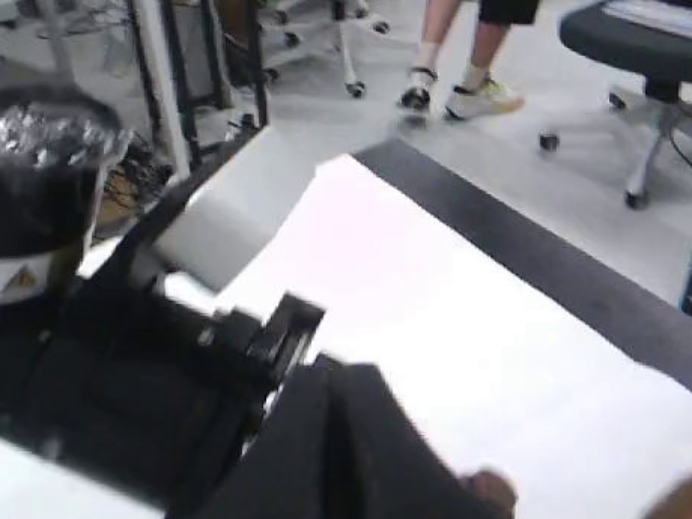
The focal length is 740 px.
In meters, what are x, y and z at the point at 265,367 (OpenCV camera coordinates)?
(-0.024, 0.032, 0.223)

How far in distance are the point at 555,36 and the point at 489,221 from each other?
2346mm

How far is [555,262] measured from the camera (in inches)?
26.54

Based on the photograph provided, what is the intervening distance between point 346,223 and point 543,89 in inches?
76.34

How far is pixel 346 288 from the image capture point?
0.666 m

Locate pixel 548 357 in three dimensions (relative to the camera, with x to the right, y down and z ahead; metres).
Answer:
(0.157, 0.076, 0.583)

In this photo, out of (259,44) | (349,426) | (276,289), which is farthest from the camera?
(259,44)

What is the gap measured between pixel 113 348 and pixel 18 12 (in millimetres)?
3415

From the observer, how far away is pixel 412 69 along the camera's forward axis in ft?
7.940

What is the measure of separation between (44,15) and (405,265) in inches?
102.16

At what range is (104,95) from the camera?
2.677 metres

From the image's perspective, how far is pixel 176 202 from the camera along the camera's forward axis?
0.629ft

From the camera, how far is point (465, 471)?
50.7 centimetres

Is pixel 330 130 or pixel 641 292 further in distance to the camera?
pixel 330 130

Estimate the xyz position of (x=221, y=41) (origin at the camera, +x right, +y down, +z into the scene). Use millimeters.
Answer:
(-422, -742, 2466)

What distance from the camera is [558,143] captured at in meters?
2.190

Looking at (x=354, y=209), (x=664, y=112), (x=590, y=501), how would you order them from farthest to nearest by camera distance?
1. (x=664, y=112)
2. (x=354, y=209)
3. (x=590, y=501)

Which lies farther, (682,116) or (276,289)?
(682,116)

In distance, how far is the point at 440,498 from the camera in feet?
0.264

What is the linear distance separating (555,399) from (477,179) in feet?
5.175

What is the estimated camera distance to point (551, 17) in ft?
9.734

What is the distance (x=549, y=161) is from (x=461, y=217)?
1.482m

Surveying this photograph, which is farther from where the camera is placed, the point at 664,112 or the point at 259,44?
the point at 259,44
